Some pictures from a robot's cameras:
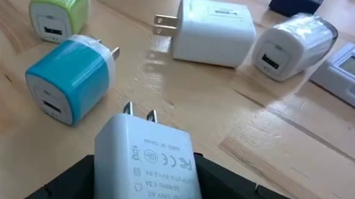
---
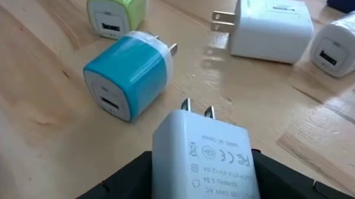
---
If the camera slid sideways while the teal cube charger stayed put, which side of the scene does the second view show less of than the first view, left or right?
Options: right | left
right
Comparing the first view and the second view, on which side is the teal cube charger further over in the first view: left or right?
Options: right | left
left
